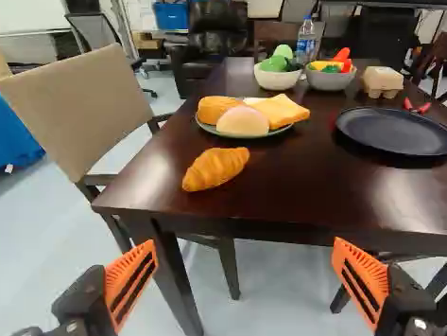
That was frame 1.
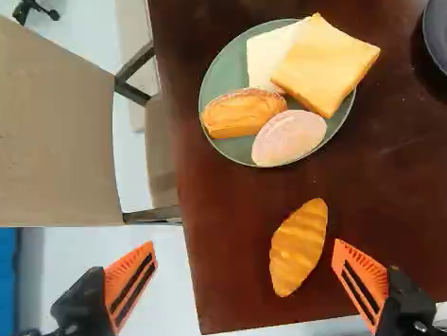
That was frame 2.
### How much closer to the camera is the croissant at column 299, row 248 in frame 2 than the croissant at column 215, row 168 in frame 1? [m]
0.070 metres

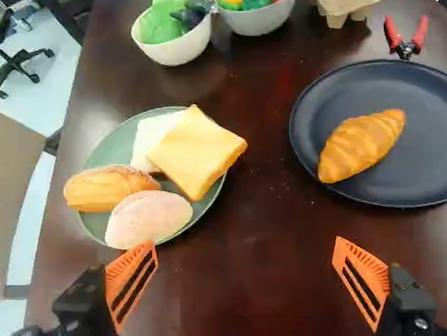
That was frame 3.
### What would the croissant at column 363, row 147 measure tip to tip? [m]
Approx. 0.128 metres

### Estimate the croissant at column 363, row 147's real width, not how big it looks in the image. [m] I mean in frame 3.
Approx. 0.068 metres

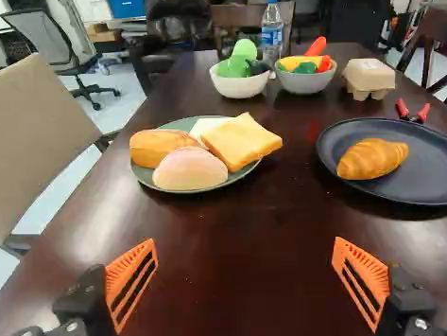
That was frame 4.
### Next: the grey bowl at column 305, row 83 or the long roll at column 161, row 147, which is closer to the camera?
The long roll

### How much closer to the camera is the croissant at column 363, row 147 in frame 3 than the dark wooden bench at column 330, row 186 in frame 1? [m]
0.111 metres

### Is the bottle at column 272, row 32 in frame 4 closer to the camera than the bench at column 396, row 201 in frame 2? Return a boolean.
False

